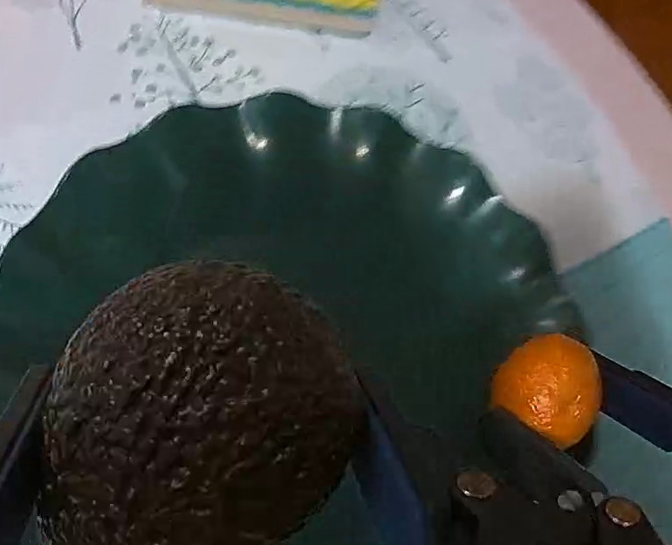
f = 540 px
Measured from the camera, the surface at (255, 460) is 8.4 cm away.
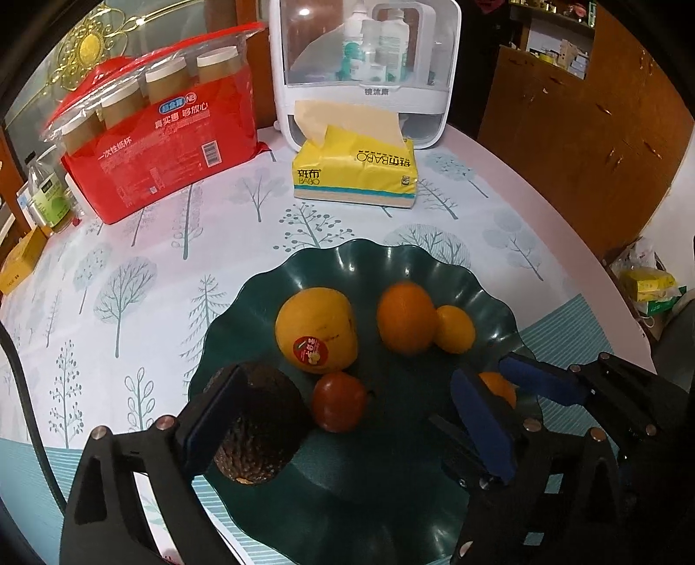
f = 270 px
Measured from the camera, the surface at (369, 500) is 12.9 cm away.
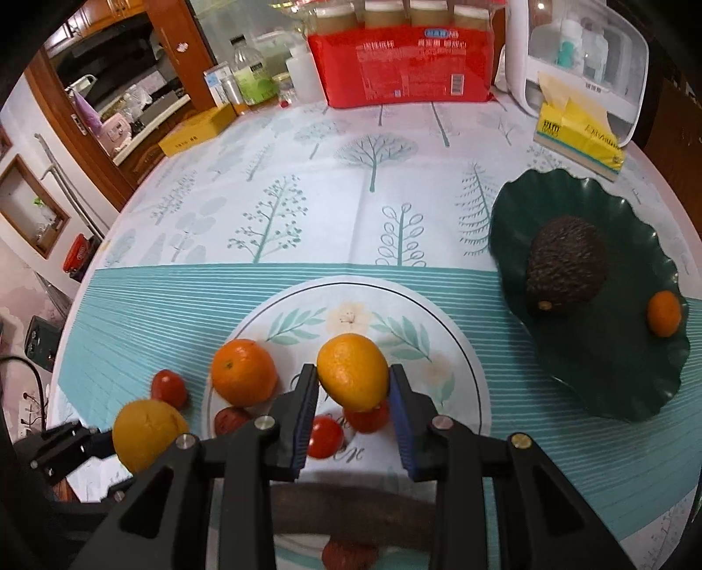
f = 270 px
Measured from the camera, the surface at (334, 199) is 24.7 cm away.
